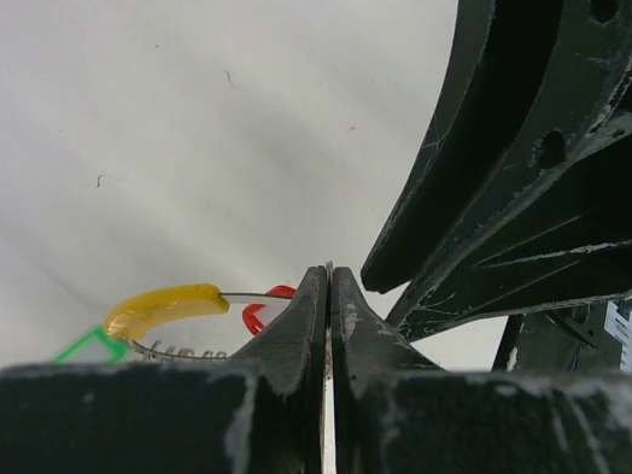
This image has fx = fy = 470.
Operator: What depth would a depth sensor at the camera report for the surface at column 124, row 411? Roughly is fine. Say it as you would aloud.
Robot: thirty-three millimetres
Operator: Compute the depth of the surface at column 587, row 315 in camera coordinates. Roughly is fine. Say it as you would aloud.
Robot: four hundred twenty-five millimetres
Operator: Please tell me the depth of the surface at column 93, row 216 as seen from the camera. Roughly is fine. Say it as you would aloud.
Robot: two hundred eighty-eight millimetres
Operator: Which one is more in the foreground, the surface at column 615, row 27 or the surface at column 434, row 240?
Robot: the surface at column 615, row 27
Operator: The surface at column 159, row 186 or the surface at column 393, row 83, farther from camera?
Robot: the surface at column 393, row 83
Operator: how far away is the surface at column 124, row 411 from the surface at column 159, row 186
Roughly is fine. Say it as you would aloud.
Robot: two hundred ninety-nine millimetres
